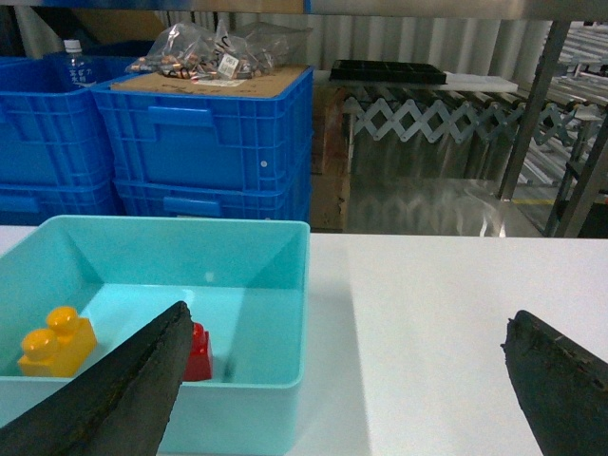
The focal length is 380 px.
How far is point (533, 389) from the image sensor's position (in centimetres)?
8.8

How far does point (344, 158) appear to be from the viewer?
1.189 meters

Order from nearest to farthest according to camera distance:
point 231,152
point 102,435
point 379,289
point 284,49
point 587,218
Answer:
point 102,435 < point 379,289 < point 231,152 < point 284,49 < point 587,218

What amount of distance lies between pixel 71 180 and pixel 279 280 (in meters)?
0.428

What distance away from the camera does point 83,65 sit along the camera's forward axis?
87.3 cm

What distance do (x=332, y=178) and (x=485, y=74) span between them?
55.11 inches

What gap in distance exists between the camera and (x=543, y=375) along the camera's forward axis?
0.084 meters

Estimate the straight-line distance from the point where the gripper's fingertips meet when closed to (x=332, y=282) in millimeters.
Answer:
426

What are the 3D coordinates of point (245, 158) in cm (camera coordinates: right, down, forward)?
(-10.5, -13.1, 63.3)

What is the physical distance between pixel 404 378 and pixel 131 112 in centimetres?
56.7

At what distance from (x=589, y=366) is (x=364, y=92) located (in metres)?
1.541

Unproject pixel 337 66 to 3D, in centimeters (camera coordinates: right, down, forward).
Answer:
(12.2, -73.3, 163.0)

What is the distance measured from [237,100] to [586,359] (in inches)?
22.89

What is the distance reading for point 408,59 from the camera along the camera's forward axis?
1949 millimetres

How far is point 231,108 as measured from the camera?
59.4cm

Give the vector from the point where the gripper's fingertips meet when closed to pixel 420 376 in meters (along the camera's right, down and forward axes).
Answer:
(0.107, 0.123, 0.296)

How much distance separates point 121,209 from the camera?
72.9cm

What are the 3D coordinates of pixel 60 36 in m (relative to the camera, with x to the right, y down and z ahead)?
(-0.870, -0.704, 1.335)

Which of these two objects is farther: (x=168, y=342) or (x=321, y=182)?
(x=321, y=182)

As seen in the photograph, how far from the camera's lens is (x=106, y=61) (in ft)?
3.051

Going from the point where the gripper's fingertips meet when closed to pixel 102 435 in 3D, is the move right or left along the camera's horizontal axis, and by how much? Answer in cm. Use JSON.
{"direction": "left", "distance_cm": 4.4}

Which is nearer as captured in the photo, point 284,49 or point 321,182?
point 284,49

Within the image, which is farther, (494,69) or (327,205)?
(494,69)

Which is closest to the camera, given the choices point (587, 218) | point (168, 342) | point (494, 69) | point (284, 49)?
point (168, 342)

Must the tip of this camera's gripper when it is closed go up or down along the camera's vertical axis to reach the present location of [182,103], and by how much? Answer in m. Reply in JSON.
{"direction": "up", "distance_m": 0.234}

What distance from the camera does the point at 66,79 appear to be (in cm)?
94.8
